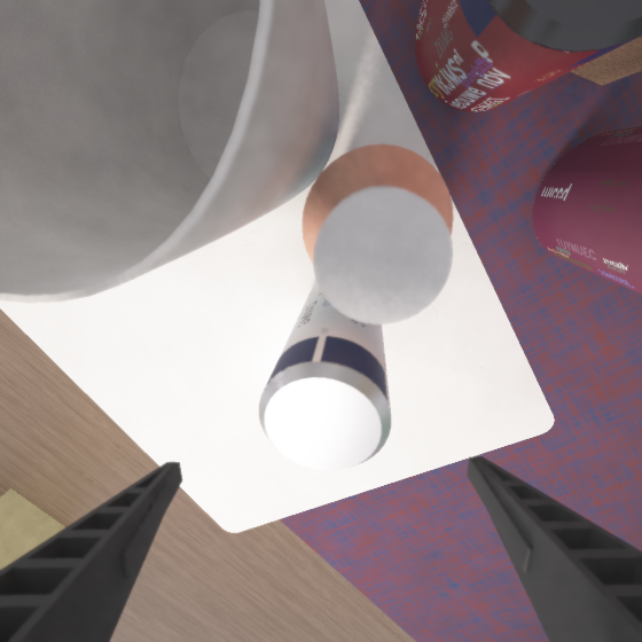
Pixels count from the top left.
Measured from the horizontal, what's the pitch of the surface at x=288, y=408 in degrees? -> 0
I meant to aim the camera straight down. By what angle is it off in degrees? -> 25
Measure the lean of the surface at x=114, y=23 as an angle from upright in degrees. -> 2
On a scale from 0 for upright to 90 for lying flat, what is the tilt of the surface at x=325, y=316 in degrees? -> 0
